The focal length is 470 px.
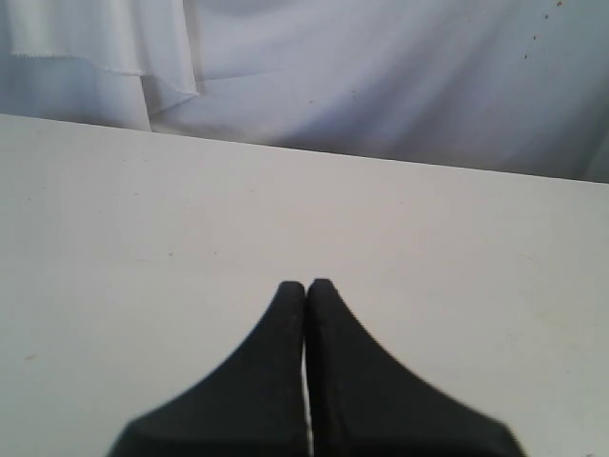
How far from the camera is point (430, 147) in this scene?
34.41 inches

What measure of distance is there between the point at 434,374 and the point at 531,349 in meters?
0.091

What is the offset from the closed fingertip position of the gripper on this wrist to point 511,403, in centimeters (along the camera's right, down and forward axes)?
(14.6, 10.6, 21.4)

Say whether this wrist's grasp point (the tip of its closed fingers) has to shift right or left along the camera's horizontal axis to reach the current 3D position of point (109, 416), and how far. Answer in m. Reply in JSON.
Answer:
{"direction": "left", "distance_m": 0.125}

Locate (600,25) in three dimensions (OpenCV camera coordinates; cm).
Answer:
(47.7, -29.1, 75.6)

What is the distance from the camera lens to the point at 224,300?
1.319 ft

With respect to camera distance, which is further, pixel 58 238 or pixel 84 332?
pixel 58 238

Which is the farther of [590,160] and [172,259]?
[590,160]

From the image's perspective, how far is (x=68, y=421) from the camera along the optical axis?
0.978 ft

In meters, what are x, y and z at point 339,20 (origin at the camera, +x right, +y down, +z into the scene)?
(0.060, -0.305, 0.768)

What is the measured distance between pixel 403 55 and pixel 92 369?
659 mm

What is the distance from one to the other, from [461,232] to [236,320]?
0.917 feet

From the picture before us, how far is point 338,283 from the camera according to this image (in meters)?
0.433

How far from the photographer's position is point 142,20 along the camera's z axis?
0.769 m

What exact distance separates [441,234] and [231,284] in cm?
24.1

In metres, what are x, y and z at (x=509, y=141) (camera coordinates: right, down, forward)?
(0.377, -0.120, 0.859)

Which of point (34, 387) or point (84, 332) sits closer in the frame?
point (34, 387)

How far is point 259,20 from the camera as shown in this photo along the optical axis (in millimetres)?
781

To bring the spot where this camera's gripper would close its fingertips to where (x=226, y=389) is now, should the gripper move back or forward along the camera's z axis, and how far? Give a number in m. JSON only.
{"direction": "back", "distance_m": 0.052}

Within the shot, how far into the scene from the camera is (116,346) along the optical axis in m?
0.352

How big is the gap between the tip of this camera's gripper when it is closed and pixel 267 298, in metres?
0.294

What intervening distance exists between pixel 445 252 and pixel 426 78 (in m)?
0.425

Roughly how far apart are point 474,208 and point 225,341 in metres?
0.362

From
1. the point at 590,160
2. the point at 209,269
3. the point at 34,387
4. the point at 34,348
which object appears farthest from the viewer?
the point at 590,160

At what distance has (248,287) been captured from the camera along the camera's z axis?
420mm

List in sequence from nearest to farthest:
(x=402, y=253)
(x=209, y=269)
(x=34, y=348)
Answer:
(x=34, y=348)
(x=209, y=269)
(x=402, y=253)

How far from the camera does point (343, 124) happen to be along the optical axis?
2.784ft
